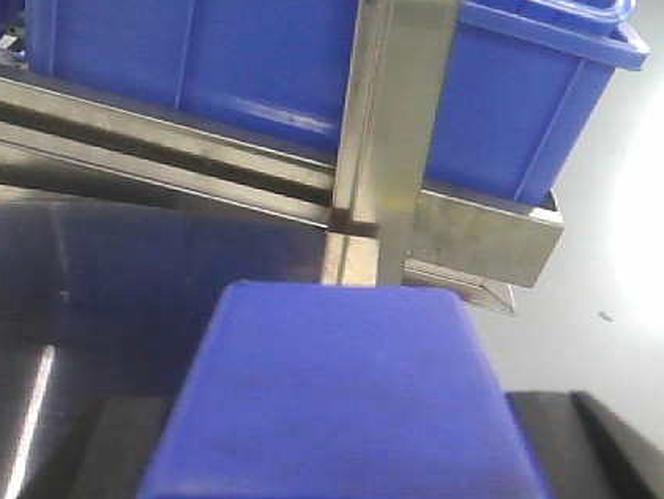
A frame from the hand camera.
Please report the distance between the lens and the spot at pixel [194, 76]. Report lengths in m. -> 0.608 m
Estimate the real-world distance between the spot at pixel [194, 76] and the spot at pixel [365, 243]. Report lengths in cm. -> 19.0 cm
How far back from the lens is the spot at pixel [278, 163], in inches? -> 23.9 in
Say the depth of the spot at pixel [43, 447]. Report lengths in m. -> 0.390 m
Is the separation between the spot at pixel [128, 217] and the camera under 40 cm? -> no
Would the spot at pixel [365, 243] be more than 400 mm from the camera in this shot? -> yes
